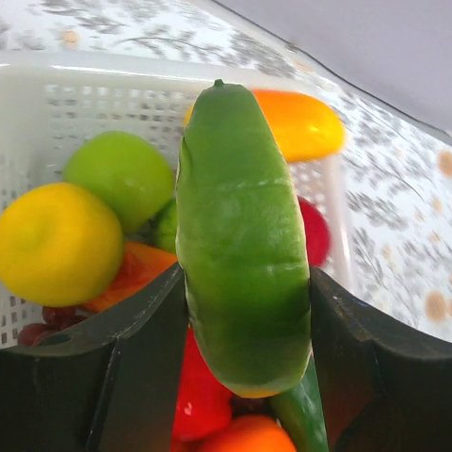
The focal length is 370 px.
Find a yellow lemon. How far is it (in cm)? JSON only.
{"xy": [56, 240], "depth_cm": 19.8}
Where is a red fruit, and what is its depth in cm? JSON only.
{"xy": [316, 226], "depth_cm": 27.7}
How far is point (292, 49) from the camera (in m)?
0.44
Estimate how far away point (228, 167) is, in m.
0.13
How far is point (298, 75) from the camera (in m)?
0.43
